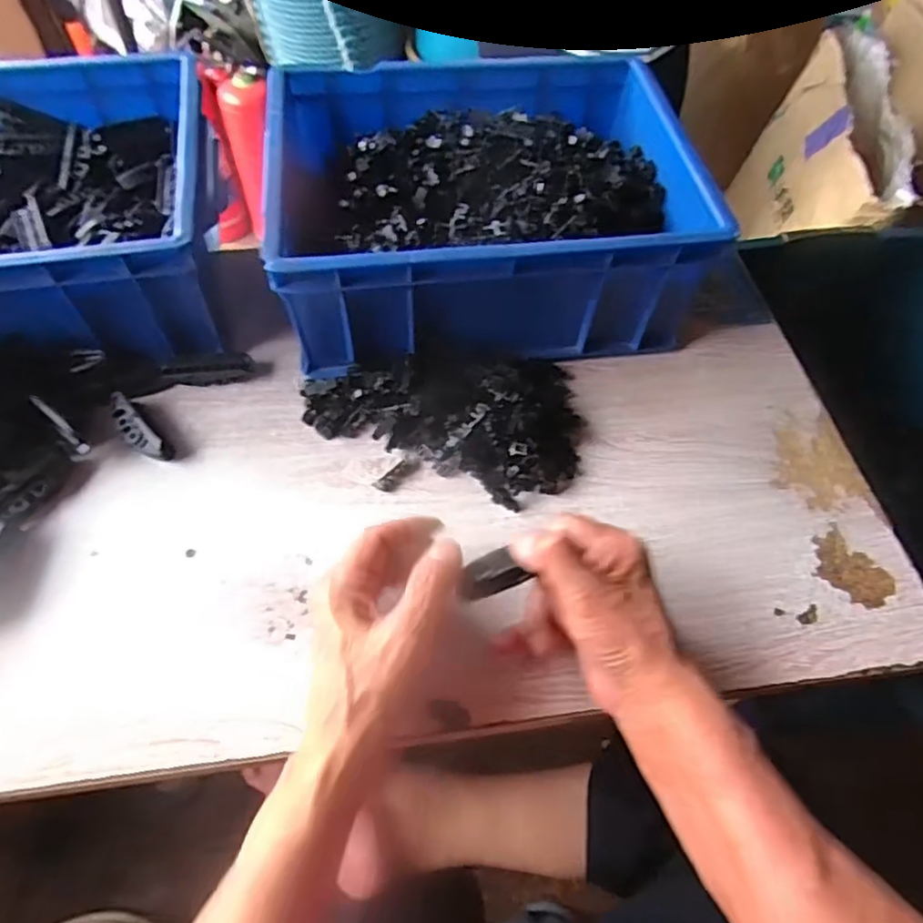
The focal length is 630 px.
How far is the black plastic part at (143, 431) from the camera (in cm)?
47.7
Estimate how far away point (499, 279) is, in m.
0.488
